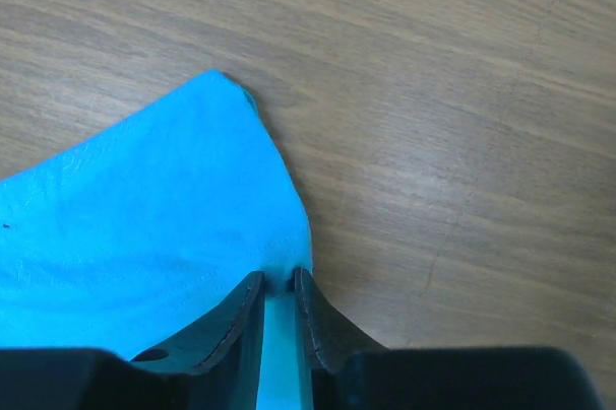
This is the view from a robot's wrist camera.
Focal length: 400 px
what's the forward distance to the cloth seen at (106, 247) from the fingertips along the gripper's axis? The along-axis distance from the fingertips to the cloth works out to 2.0cm.
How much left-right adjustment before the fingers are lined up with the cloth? Relative to the jaws, the side-to-side position of the cloth is 7.3cm left.
